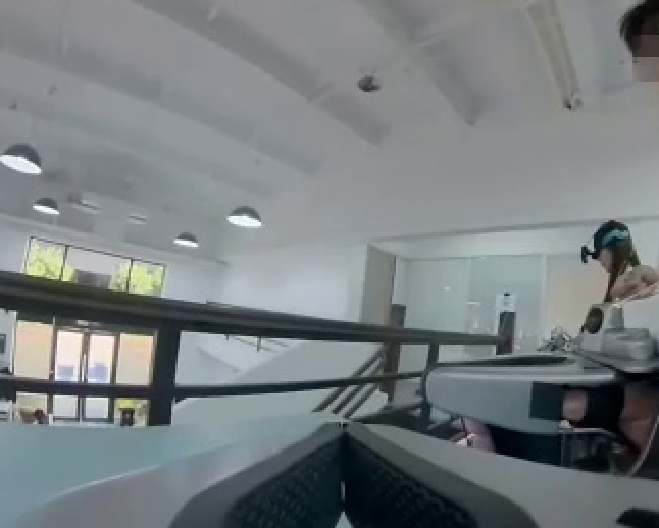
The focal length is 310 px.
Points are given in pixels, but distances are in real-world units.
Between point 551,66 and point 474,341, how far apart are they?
8.811ft

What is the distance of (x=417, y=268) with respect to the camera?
5700mm

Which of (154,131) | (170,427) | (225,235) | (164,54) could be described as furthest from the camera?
(225,235)

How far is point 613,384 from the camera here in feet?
0.384

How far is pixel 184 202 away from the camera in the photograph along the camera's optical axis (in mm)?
6339

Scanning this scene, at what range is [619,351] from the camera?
0.425 ft

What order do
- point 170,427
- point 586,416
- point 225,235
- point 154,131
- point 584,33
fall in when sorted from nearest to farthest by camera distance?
point 586,416, point 170,427, point 584,33, point 154,131, point 225,235

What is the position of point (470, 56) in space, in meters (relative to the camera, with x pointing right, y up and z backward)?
(1.454, 2.193, -2.706)

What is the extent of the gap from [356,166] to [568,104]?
10.103 feet

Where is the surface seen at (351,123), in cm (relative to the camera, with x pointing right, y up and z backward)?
(30.7, 198.5, -411.7)

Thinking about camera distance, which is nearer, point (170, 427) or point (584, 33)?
point (170, 427)

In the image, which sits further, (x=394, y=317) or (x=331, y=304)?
(x=331, y=304)

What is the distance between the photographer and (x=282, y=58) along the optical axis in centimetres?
330.4

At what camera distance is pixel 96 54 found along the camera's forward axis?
301.9cm

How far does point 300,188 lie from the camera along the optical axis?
5.617 metres

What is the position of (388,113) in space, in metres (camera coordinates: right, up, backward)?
(0.806, 2.094, -3.978)

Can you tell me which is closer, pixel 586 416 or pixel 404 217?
pixel 586 416

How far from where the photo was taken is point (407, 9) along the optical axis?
2.368 meters

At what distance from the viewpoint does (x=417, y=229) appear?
391.2 centimetres

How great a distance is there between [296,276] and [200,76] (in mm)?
3558

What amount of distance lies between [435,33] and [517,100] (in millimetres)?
1454

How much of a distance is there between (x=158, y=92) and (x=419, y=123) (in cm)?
372.1

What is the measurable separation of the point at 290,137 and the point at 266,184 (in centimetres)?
155.7
